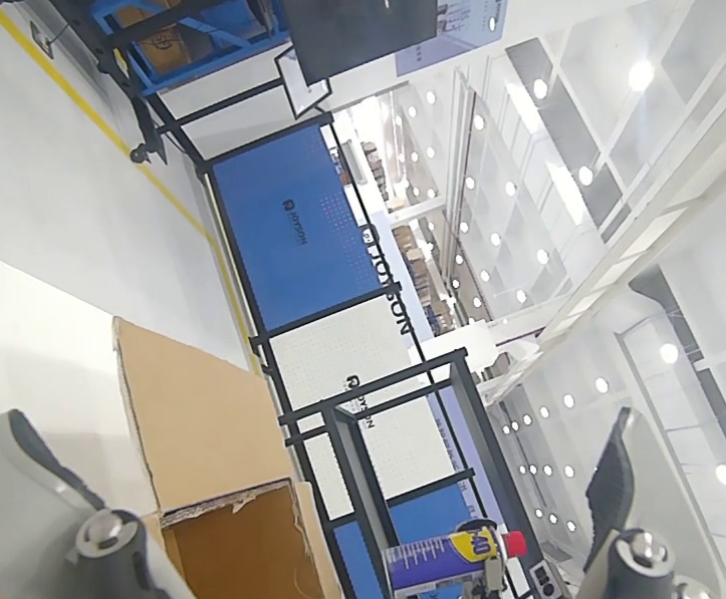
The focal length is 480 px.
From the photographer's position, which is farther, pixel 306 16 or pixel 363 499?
pixel 306 16

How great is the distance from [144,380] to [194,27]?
3381mm

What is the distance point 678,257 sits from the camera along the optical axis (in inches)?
200.55

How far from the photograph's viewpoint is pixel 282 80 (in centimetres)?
326.8

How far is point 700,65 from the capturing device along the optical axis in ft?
14.812

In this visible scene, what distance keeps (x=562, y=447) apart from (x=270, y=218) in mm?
4422

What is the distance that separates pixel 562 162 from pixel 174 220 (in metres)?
3.991

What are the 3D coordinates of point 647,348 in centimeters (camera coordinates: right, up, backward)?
(325.7, -53.0, -532.1)

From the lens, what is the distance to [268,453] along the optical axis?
1.593 ft

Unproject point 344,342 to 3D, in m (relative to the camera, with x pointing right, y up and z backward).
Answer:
(-0.131, -0.312, -3.508)

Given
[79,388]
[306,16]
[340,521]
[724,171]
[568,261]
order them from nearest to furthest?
[79,388]
[306,16]
[340,521]
[724,171]
[568,261]

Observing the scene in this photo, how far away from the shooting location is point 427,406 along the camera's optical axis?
3.270 meters

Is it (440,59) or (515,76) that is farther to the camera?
(515,76)

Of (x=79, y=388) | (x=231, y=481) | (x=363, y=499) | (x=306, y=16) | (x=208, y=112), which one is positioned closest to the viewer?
(x=231, y=481)

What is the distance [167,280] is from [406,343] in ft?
5.319

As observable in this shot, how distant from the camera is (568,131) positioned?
16.634 ft

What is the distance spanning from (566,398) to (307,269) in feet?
12.996

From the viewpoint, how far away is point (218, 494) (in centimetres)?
33.4

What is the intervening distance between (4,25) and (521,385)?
18.880ft

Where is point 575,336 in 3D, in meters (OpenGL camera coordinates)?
(2.712, -0.451, -6.025)

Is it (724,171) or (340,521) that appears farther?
(724,171)

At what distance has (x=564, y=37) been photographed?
448.3 centimetres

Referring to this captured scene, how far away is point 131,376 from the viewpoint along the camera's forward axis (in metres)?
0.280
